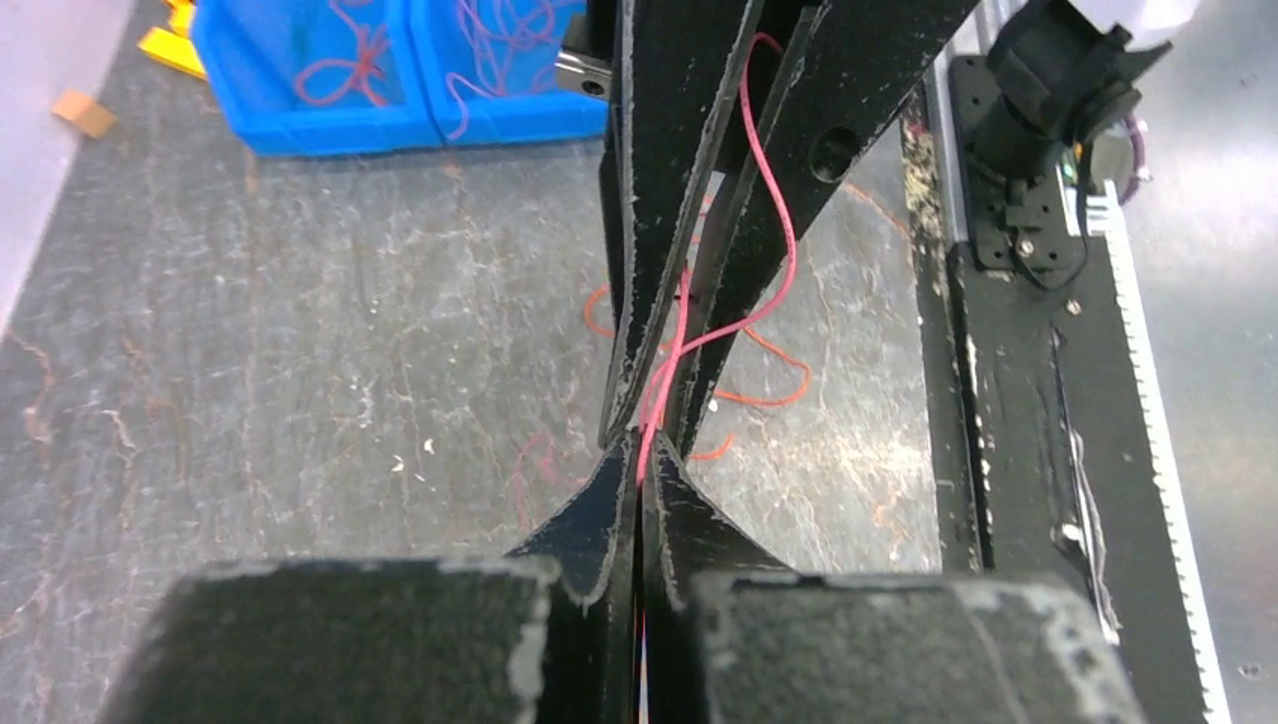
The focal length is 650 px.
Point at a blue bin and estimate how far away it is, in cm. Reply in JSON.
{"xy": [308, 61], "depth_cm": 57.1}
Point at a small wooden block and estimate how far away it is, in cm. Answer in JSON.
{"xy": [77, 109], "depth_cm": 54.4}
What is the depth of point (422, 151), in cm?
54.3
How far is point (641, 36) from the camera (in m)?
0.101
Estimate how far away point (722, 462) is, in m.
0.450
